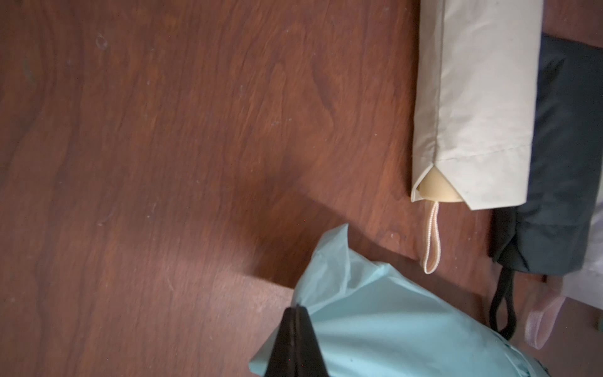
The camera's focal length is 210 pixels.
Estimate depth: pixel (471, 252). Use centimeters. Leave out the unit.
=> 18.5
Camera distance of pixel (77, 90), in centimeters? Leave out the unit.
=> 11.1
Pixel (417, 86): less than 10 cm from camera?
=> No
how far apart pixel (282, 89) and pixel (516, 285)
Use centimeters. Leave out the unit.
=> 26.9
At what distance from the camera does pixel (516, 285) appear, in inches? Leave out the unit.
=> 7.9
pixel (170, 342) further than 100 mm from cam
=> Yes
